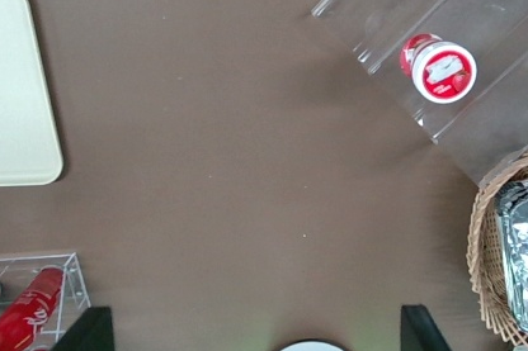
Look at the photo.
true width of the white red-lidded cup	49 mm
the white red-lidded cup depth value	427 mm
